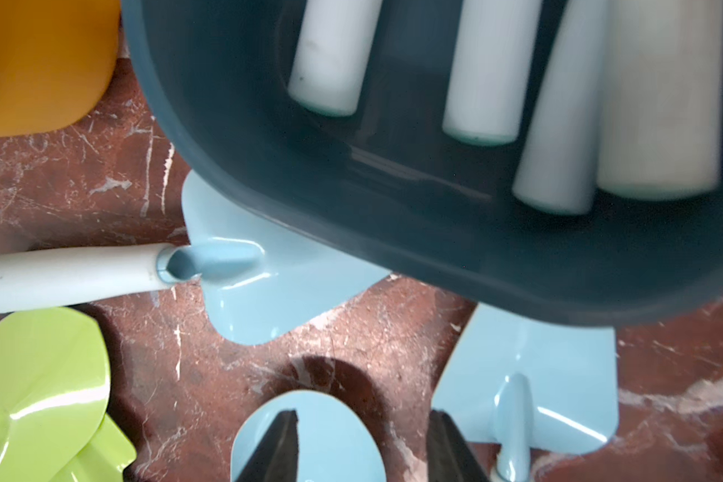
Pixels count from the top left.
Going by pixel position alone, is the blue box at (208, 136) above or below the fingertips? above
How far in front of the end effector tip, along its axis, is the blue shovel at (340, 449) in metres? around 0.044 m
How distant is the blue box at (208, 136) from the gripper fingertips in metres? around 0.081 m
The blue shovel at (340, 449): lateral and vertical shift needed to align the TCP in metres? left 0.011 m; down 0.078 m
